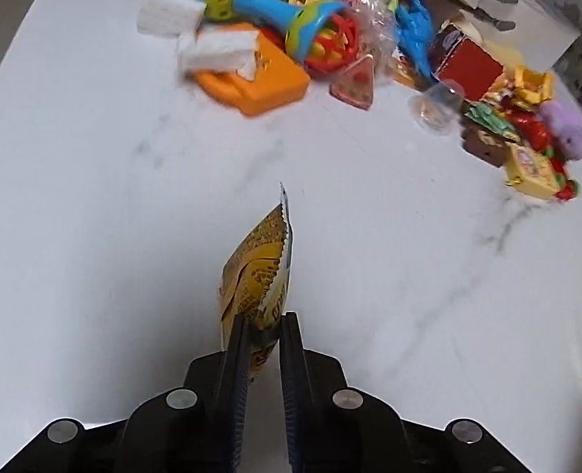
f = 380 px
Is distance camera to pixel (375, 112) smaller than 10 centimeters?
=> No.
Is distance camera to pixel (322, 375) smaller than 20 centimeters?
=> Yes.
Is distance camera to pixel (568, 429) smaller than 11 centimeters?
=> No.
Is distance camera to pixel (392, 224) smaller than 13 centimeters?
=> No.
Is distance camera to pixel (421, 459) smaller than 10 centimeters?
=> Yes.
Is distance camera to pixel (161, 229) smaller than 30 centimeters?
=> Yes.
